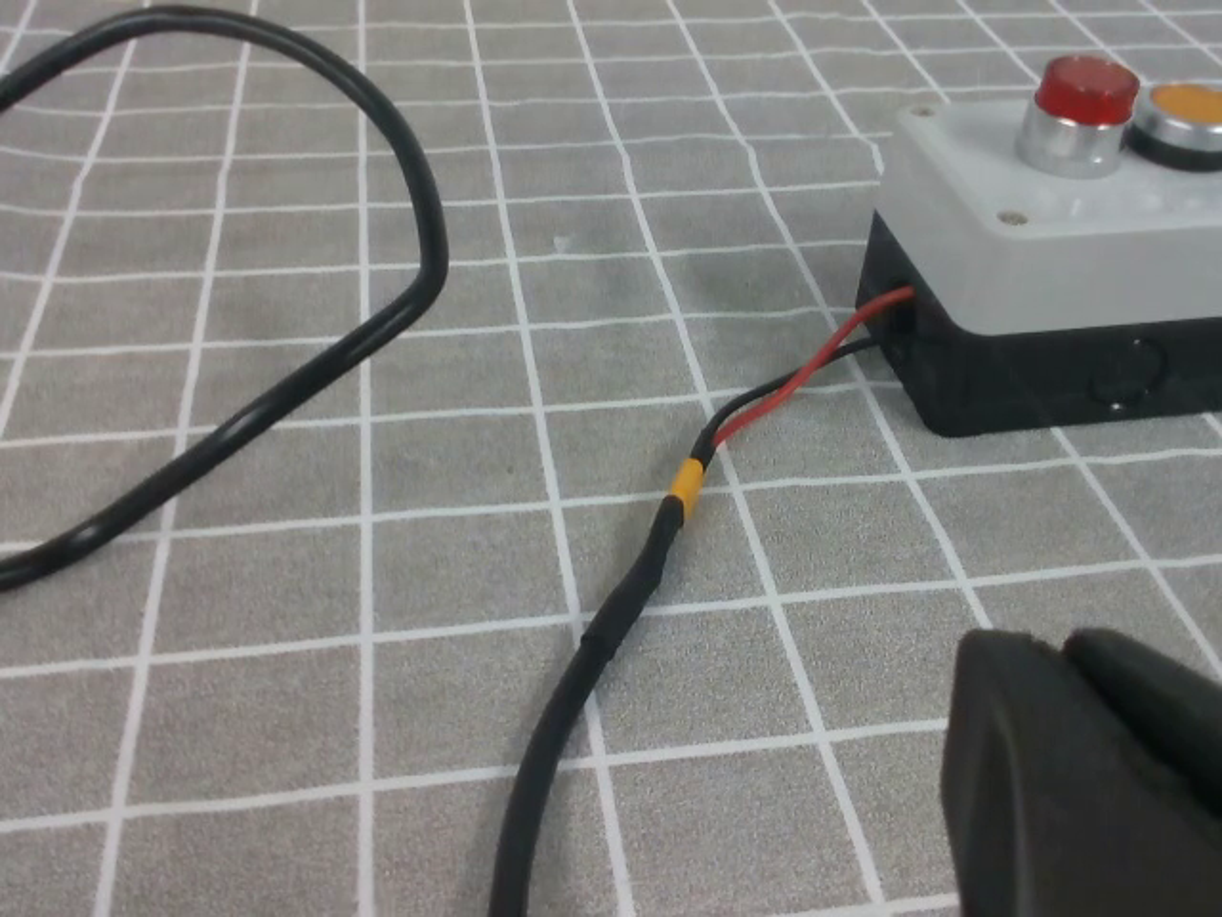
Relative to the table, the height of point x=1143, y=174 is seven centimetres.
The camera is twenty-one centimetres above the table.
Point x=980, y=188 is seven centimetres above the table.
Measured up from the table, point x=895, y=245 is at three centimetres.
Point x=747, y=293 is zero centimetres above the table.
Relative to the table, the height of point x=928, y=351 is two centimetres.
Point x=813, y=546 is zero centimetres above the table.
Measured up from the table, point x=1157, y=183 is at seven centimetres.
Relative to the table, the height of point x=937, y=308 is three centimetres.
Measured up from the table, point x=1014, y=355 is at three centimetres.
